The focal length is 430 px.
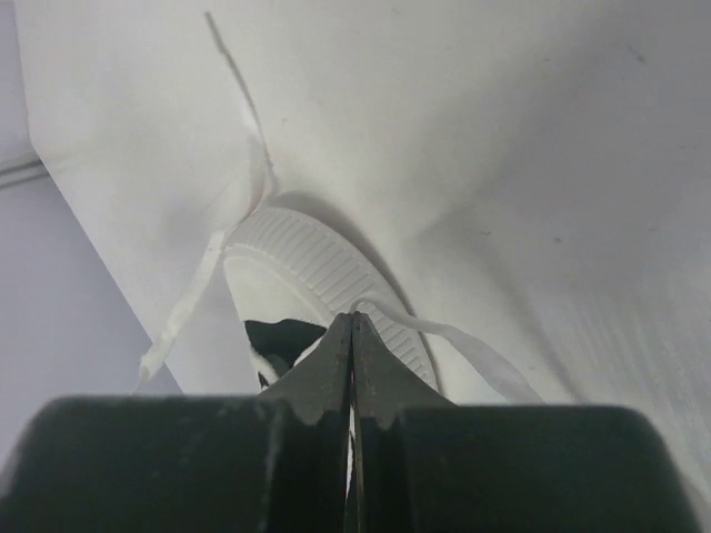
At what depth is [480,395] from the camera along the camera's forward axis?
7.38 inches

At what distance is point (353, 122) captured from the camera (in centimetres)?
17.4

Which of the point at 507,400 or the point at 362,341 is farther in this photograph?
the point at 507,400

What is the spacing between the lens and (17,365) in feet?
2.044

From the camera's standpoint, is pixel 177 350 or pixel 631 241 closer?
pixel 631 241

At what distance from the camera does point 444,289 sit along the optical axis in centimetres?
17.7

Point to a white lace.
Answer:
(467, 339)

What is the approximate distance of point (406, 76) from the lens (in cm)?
14.9

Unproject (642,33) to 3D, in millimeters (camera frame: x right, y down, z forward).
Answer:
(68, -54, 102)

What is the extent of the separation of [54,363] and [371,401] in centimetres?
74.3

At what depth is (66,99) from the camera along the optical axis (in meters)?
0.410

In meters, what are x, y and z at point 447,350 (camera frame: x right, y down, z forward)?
(0.040, 0.037, 0.190)

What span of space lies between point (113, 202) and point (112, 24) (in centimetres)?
21.8

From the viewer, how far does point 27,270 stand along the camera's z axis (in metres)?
0.651

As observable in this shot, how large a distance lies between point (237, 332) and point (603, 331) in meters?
0.295

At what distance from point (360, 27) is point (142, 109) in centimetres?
21.1

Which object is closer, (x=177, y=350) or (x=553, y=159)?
(x=553, y=159)

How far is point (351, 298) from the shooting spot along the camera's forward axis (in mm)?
184
